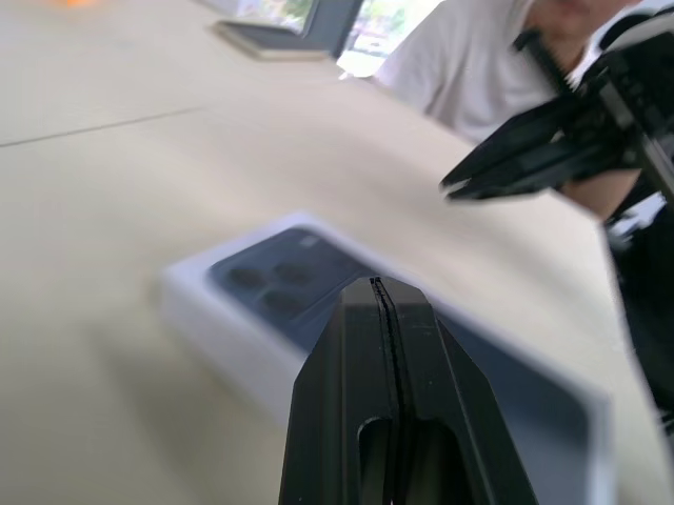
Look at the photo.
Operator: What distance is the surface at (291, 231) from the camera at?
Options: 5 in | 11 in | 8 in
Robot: 8 in
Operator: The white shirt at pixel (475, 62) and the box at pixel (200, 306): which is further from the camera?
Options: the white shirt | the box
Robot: the white shirt
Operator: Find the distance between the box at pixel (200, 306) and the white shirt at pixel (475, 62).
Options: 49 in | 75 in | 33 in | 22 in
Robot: 33 in
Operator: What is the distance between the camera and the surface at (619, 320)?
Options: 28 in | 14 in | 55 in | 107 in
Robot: 14 in
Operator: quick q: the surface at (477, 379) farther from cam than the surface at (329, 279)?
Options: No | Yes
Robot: No
